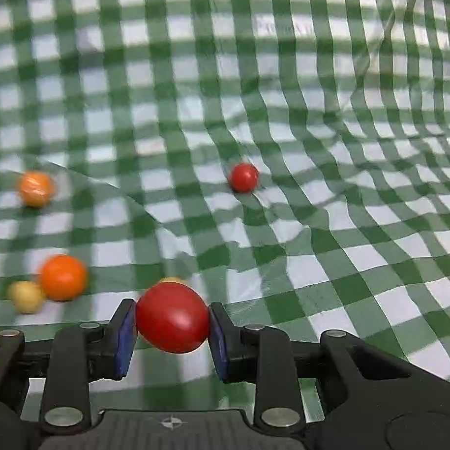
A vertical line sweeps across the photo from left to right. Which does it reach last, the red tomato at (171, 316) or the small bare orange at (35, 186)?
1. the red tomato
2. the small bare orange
1.
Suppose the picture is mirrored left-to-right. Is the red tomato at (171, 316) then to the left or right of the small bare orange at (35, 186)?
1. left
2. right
1.
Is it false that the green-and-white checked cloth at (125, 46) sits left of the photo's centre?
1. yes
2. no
2.
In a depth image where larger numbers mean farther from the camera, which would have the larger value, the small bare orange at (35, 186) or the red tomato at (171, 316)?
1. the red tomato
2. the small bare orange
2.
